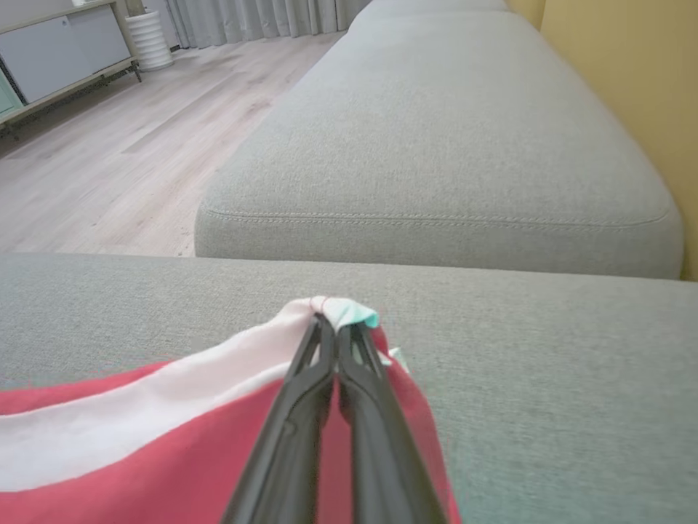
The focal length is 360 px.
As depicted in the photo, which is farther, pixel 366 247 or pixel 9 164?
pixel 9 164

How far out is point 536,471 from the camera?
0.143 meters

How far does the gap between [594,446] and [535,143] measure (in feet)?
1.181

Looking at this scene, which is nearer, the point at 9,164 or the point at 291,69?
the point at 9,164

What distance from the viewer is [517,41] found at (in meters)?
0.775

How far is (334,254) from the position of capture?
1.300ft

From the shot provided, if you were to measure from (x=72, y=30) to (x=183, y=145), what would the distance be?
133.2 centimetres

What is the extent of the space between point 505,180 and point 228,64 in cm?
285.4

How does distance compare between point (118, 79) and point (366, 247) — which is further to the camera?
point (118, 79)

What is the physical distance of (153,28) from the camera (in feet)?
8.923

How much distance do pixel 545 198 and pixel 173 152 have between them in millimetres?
1515

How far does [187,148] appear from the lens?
1.515 meters

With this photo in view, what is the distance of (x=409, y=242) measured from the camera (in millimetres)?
378

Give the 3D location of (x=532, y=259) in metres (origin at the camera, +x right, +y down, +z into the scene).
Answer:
(0.179, -0.002, 0.357)

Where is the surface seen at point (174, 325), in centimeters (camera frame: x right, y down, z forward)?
(-11.5, 4.2, 22.8)

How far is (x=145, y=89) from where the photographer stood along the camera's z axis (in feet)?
7.881

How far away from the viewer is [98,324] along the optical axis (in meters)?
0.232

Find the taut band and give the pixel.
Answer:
[83,437]
